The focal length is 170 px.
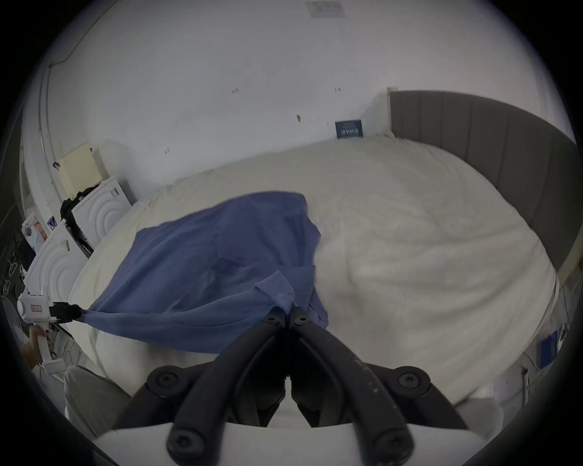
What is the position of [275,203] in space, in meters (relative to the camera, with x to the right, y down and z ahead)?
(-0.036, -0.068, 0.384)

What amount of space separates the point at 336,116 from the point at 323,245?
99.6cm

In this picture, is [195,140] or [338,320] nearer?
[338,320]

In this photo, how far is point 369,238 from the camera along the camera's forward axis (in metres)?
0.286

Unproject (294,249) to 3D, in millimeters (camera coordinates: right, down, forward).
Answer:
(5, 29, 292)

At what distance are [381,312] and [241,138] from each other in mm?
1165

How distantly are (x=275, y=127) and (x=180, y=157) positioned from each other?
0.730m

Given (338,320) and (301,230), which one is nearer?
(338,320)

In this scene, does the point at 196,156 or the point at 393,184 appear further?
the point at 196,156

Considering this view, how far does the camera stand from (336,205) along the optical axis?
0.379m

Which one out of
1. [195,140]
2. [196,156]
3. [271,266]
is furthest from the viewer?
[196,156]

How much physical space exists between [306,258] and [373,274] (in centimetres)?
11.0

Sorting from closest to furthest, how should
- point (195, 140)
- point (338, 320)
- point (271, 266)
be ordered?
1. point (338, 320)
2. point (271, 266)
3. point (195, 140)

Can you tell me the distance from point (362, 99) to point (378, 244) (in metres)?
1.068

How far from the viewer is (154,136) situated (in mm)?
893

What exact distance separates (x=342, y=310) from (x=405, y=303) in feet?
0.289

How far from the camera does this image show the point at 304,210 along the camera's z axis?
363 mm

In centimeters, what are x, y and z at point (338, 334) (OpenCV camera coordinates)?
(5.8, 12.5, 18.5)

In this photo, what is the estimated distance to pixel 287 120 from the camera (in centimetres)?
92.8

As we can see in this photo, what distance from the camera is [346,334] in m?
0.182

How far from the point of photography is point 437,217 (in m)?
0.274

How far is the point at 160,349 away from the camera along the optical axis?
0.625 ft

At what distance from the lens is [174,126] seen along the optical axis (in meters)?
0.880
